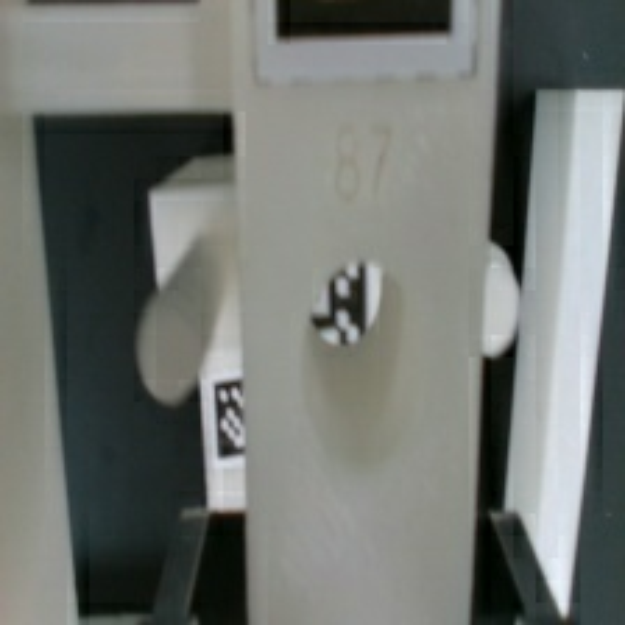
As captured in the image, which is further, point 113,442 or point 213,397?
point 113,442

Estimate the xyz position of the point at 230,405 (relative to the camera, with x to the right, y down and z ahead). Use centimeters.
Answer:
(-3.4, 2.2, 17.4)

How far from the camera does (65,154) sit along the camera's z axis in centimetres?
19.7

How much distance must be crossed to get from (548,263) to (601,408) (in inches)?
2.82

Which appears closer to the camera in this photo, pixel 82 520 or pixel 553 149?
pixel 553 149

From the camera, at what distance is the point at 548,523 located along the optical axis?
0.208 metres

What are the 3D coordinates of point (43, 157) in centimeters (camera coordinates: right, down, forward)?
(-12.1, -3.7, 19.6)

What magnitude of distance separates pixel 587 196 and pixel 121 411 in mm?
218

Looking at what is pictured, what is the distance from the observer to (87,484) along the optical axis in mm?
219

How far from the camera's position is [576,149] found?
0.604 ft

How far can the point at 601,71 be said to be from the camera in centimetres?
20.8

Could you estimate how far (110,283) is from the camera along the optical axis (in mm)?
206

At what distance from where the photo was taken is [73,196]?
199mm

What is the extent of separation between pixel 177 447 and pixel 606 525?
0.234 meters

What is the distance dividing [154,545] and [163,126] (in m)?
0.119

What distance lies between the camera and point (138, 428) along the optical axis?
21.7 cm

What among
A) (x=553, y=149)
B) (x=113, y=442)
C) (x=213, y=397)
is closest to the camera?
(x=213, y=397)

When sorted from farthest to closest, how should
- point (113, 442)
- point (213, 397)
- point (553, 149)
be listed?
point (113, 442) > point (553, 149) > point (213, 397)

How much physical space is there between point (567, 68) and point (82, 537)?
0.268 metres

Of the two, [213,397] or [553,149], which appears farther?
[553,149]

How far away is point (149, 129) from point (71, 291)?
5.7cm

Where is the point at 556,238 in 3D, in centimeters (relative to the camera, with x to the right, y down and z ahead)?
(10.5, -1.7, 19.4)

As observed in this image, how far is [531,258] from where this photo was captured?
211mm
